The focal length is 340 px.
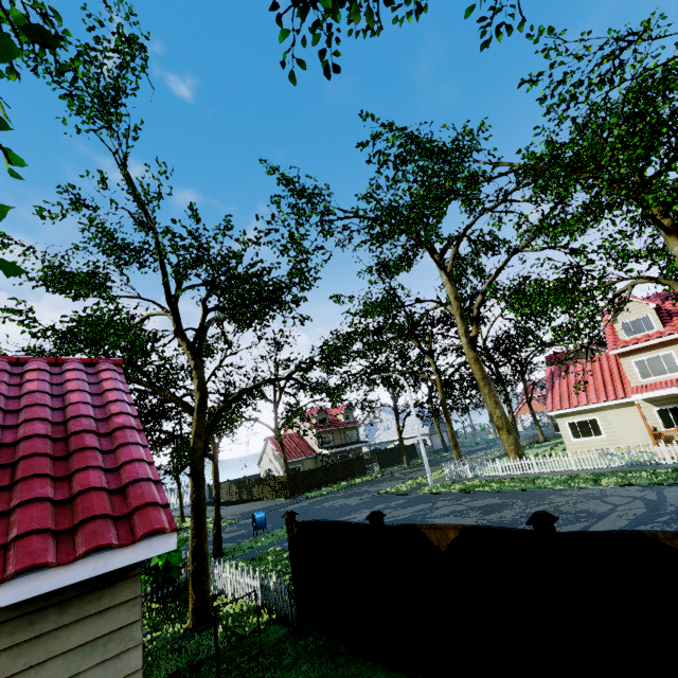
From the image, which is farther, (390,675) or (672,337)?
(672,337)

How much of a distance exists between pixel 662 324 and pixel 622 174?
60.4 ft

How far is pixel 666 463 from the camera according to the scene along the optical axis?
57.1 feet

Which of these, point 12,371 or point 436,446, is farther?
point 436,446

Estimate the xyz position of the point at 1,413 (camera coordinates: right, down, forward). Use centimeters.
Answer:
(-509, 113, 512)

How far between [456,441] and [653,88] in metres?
31.2

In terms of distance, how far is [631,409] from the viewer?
21.7 meters

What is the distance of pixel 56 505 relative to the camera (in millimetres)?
4109

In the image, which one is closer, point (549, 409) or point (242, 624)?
point (242, 624)

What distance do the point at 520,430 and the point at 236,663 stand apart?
229 feet

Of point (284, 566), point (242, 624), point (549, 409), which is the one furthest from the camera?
point (549, 409)

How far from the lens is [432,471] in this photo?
32.9 m

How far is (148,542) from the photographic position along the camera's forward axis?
411cm

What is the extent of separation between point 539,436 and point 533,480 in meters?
20.6

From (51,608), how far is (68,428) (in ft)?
7.95

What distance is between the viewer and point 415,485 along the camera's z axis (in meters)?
26.0

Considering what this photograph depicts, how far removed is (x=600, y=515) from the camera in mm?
12266

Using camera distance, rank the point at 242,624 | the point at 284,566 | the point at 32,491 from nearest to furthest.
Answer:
1. the point at 32,491
2. the point at 242,624
3. the point at 284,566

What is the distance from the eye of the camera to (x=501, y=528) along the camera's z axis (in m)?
4.88

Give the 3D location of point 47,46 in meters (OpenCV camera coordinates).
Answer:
(-1.26, -1.27, 1.47)

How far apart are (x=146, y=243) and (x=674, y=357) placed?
27764 millimetres

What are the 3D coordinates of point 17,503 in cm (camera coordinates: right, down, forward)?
(-370, 190, 390)

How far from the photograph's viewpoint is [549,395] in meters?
25.6
